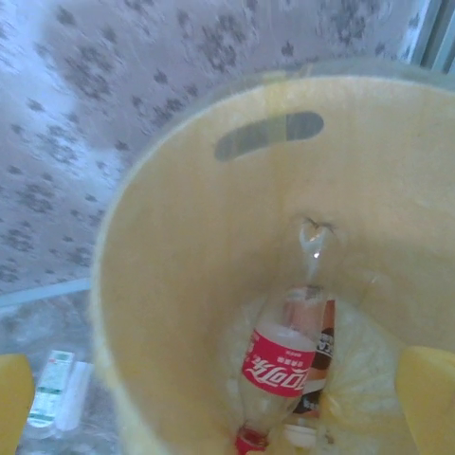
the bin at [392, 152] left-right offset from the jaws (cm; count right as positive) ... 13.6
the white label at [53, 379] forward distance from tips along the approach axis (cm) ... 22.4
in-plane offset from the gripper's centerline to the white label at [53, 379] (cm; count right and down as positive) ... (-17.1, 24.9)
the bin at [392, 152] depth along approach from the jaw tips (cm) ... 20.2
